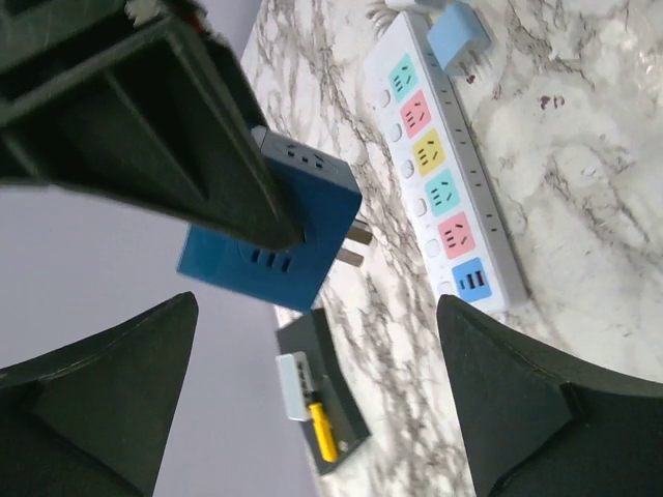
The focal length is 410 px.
Starting at the gripper's fingertips, how far do you go along each camera axis (x right, y down, z forward) to get to the white power strip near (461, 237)? Answer in meters as x, y, z.

0.118, -0.033, 0.207

Could you work out the 3D offset from the gripper's fingertips to the blue cube adapter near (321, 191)? Three numbers please, in meters, along the camera axes: x right, y down, z forward.

0.002, -0.042, 0.003

